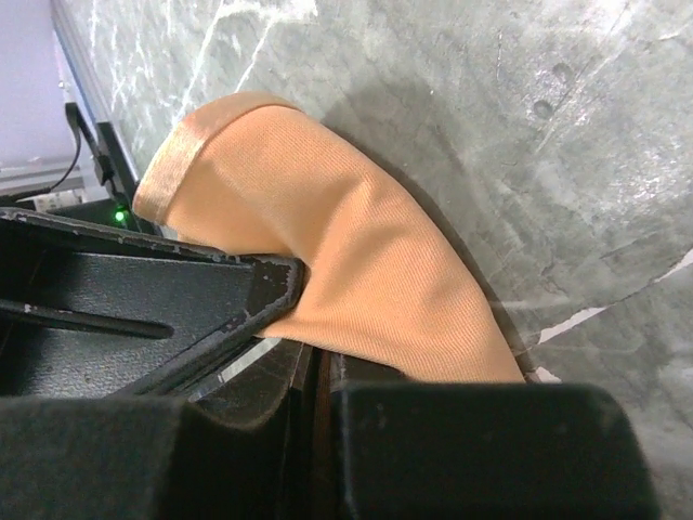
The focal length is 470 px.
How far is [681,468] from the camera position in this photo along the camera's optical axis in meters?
0.081

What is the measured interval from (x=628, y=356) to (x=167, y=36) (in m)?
0.248

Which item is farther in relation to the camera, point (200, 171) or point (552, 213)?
point (200, 171)

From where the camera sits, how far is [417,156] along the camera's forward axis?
114mm

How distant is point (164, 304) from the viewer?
4.71 inches

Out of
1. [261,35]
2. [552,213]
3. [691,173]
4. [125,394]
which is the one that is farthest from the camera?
[261,35]

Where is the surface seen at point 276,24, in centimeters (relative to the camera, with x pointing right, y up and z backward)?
(-2.3, 7.6, -15.1)

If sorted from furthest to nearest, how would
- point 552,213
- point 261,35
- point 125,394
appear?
point 261,35, point 125,394, point 552,213

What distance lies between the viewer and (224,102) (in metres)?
0.119

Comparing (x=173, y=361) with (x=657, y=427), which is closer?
(x=657, y=427)

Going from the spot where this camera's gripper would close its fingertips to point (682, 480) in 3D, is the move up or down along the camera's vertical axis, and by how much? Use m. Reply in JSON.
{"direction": "down", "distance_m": 0.021}

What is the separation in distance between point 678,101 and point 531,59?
26 mm

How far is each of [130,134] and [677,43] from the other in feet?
1.248

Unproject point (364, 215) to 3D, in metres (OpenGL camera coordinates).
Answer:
(0.004, 0.010, -0.108)

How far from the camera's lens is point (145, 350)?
11.6 cm

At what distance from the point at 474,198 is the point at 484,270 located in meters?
0.016

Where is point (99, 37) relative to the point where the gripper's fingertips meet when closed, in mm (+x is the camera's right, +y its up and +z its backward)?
(-193, 195, -222)

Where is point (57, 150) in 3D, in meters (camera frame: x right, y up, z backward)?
(-0.411, 0.157, -0.667)

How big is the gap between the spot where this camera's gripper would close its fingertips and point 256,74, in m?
0.093

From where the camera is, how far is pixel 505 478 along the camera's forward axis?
3.0cm

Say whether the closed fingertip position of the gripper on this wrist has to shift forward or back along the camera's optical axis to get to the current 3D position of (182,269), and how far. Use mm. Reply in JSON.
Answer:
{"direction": "back", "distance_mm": 26}

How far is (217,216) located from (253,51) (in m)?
0.080

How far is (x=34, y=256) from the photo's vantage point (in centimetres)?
12.8

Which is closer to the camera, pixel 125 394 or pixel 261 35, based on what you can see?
pixel 125 394

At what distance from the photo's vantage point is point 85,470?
0.100ft

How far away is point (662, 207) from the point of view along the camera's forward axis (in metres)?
0.073

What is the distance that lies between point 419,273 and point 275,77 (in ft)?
0.312
